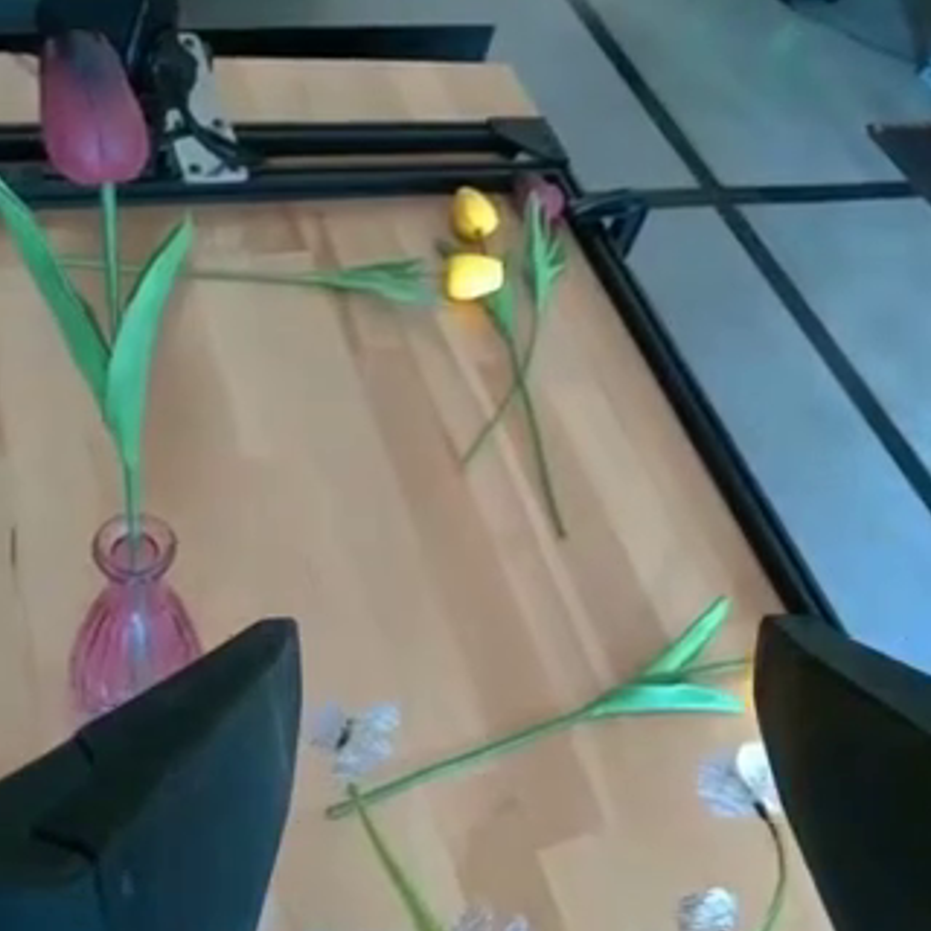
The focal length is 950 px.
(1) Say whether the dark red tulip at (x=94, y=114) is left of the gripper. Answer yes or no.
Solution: Yes.
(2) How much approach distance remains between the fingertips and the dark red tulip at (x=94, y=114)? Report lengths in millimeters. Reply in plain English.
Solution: Along the gripper's pointing direction, the dark red tulip at (x=94, y=114) lies ahead of the fingertips by 233 millimeters.
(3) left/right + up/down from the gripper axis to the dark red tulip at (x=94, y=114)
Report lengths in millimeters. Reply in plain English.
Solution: The sideways and vertical offset from the gripper's axis to the dark red tulip at (x=94, y=114) is 123 millimeters left and 67 millimeters up.
